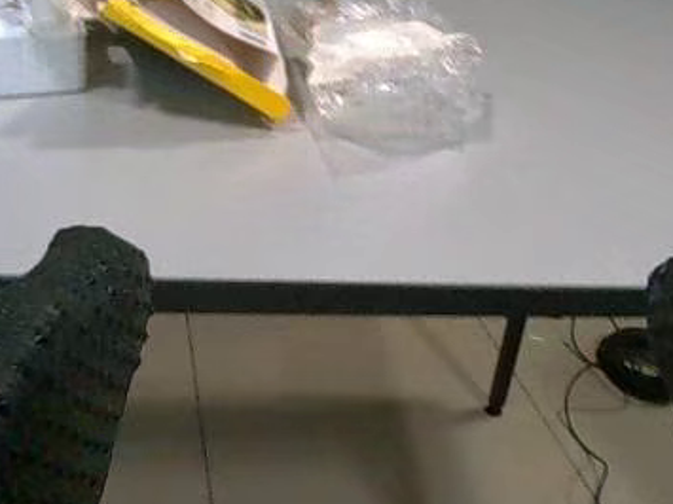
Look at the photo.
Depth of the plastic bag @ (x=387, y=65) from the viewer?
About 0.424 m from the camera.
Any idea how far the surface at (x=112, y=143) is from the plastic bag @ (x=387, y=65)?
Around 0.154 m.
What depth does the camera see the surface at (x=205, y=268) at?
I'd say 0.297 m.
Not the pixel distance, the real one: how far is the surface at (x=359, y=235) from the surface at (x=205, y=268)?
approx 0.069 m
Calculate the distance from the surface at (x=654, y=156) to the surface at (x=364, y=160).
My estimate is 0.173 m.
